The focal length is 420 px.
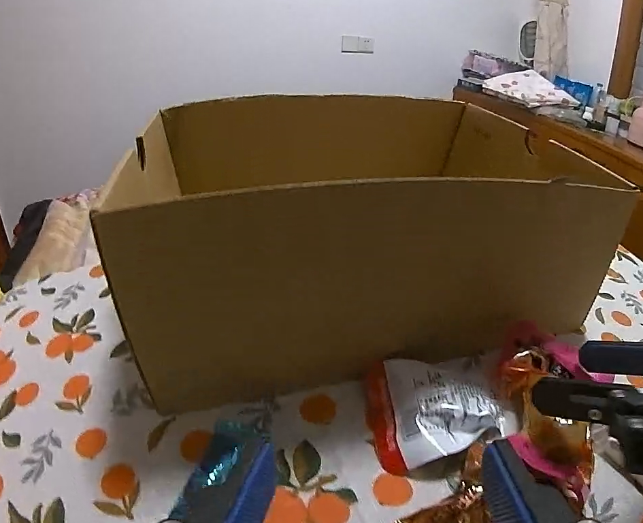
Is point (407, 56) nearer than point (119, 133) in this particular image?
No

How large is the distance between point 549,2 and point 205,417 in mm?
2301

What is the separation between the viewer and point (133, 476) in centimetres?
17.4

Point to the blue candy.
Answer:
(222, 463)

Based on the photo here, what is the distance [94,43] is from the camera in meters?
1.535

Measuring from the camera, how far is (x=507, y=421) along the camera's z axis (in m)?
0.198

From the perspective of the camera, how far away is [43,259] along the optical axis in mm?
726

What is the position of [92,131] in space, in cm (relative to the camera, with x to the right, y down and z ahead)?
(-111.1, -67.0, 174.7)

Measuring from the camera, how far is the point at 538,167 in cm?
30.4

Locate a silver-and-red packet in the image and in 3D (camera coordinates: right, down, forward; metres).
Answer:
(439, 412), at (0.058, 0.073, 0.190)

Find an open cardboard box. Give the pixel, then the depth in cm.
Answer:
(358, 269), 18.8 cm

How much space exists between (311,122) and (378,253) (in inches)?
9.11

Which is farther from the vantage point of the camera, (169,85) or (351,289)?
(169,85)

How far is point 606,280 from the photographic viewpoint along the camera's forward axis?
1.118 feet

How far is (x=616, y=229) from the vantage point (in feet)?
0.728

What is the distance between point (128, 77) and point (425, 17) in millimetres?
1481

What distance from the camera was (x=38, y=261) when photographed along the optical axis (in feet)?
2.345

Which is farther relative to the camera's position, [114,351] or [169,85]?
[169,85]

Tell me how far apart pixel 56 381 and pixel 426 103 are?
15.57 inches

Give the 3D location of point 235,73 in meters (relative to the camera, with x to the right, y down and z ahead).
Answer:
(-0.432, -0.909, 1.847)
